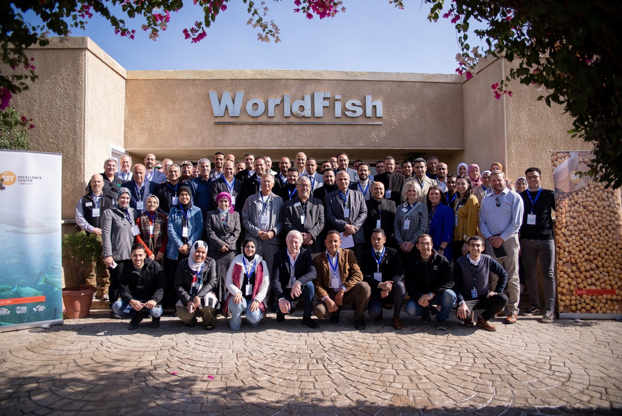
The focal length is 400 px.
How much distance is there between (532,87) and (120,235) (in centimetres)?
850

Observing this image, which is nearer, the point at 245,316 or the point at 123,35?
the point at 123,35

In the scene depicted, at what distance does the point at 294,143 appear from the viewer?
10.2 meters

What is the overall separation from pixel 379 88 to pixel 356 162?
3.39 meters

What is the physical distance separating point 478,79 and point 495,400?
8.21 m

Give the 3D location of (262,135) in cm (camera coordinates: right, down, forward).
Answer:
(-122, -184, 1019)

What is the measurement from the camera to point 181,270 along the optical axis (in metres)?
5.75

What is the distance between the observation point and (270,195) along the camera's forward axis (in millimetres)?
6500

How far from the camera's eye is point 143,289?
576 centimetres

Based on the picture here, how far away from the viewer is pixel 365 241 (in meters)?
6.62

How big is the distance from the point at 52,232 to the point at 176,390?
3688mm

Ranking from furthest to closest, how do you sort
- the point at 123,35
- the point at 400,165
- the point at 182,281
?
the point at 400,165
the point at 182,281
the point at 123,35

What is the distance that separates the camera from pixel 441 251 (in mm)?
6305

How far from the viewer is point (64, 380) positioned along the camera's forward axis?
3.88 meters

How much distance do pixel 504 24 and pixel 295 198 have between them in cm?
404

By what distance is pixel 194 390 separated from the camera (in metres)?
3.63

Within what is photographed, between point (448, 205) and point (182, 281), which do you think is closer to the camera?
point (182, 281)

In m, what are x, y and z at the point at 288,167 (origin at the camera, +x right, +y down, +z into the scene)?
(-0.44, -0.78, 7.76)

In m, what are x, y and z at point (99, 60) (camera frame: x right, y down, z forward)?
(-4.69, -3.28, 8.92)

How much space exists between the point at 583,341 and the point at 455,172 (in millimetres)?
6621

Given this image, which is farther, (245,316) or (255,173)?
(255,173)

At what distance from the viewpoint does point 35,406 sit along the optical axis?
11.2ft

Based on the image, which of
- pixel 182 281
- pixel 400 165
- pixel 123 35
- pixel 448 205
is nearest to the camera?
pixel 123 35
